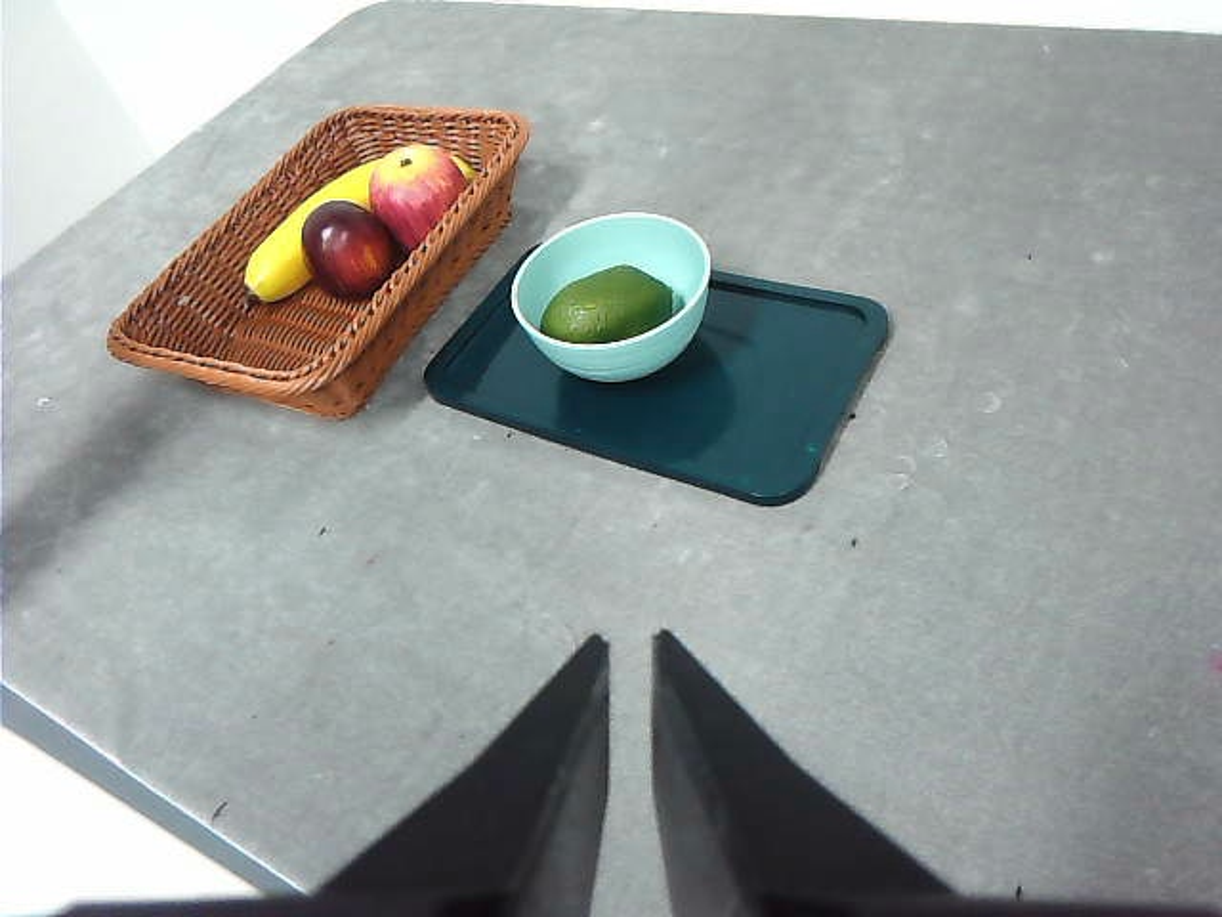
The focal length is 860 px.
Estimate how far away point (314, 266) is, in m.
0.583
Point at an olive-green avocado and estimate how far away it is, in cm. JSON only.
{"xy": [608, 304], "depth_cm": 50.5}
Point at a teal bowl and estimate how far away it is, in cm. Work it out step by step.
Location: (659, 251)
Endpoints: (510, 297), (707, 297)
Span in the image = 707 - 510 = 197 px
Real span ~ 11.6 cm
Depth = focal length * real span / span in the image = 860 * 11.6 / 197 = 50.6 cm
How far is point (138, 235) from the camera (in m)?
0.767
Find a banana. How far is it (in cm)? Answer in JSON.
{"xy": [289, 251], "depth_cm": 61.3}
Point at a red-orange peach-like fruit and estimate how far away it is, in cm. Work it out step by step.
Location: (415, 188)
Endpoints: (384, 222), (444, 150)
Span in the image = sqrt((444 - 384)**2 + (222 - 150)**2) = 94 px
Real span ~ 6.4 cm
Depth = focal length * real span / span in the image = 860 * 6.4 / 94 = 58.6 cm
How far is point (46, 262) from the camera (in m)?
0.769
